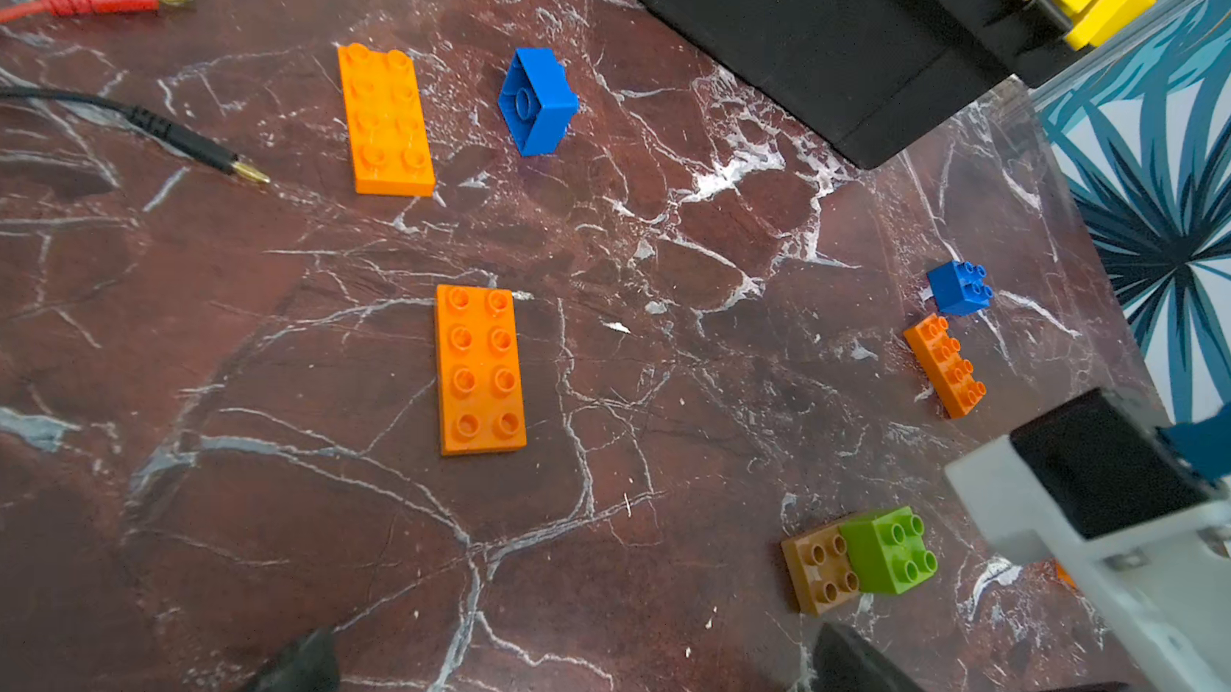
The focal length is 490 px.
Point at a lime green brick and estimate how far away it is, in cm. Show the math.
Pixel: (892, 560)
Endpoints: (852, 564), (922, 539)
Size in the image = sqrt((922 - 852)**2 + (564 - 539)**2) = 74 px
Physical size ~ 3.7 cm
Distance from the camera = focal length * physical size / size in the image = 490 * 3.7 / 74 = 24.5 cm
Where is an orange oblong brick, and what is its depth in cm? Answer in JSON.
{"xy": [936, 346], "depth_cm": 33.9}
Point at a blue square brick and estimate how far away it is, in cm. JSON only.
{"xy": [538, 104], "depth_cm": 23.4}
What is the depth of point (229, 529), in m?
0.155
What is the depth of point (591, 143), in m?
0.275
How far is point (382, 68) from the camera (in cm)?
21.9
